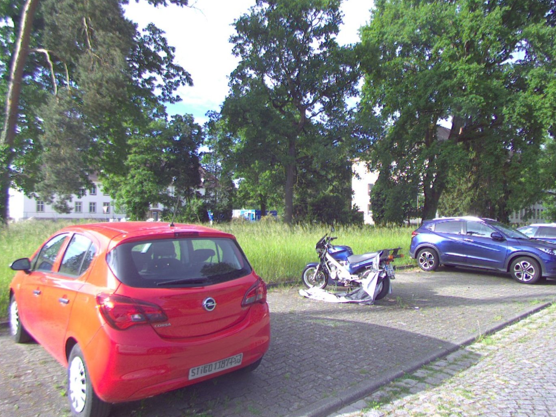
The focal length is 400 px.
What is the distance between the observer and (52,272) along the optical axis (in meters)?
3.90

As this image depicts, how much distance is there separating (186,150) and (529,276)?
1810 inches

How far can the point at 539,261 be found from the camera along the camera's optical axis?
9.65m

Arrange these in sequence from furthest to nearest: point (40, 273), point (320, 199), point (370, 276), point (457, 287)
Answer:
point (320, 199) → point (457, 287) → point (370, 276) → point (40, 273)

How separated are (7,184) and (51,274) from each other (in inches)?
1008

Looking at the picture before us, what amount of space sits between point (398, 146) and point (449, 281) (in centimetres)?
3208

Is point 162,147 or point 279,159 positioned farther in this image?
point 162,147

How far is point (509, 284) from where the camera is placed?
9.34 meters

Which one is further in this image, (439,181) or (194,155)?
(194,155)

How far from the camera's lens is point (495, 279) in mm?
10092

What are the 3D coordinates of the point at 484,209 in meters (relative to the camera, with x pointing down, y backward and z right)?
(0.14, -52.34, 27.34)

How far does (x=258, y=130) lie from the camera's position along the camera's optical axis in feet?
82.9

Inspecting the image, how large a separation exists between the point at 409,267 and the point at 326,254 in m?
5.01

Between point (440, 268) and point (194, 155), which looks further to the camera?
point (194, 155)

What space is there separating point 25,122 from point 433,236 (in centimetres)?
2108

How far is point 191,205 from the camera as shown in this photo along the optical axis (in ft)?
158

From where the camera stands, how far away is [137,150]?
50716 millimetres

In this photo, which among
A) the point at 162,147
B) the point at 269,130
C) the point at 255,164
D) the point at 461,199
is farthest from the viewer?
the point at 162,147

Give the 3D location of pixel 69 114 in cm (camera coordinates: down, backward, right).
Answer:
(-429, -1940, -994)

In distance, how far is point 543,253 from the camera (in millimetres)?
9546

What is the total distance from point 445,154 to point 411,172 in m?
3.59

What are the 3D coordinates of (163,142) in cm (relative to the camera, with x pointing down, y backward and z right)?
(-772, -4881, -1379)

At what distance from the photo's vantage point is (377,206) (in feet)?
174
